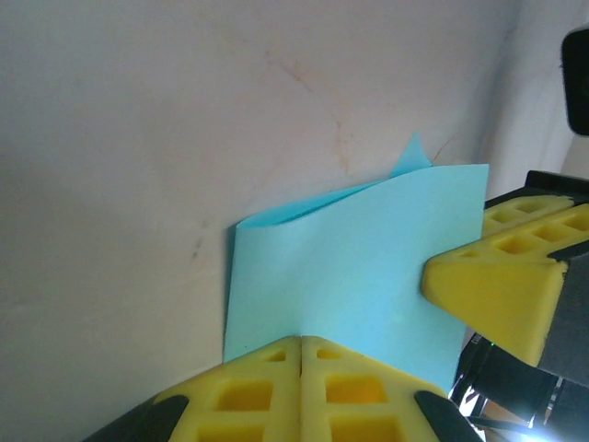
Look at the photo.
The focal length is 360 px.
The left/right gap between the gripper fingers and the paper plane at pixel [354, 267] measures 1.4 cm to the right.
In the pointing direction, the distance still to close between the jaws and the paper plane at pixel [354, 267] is 1.3 cm.
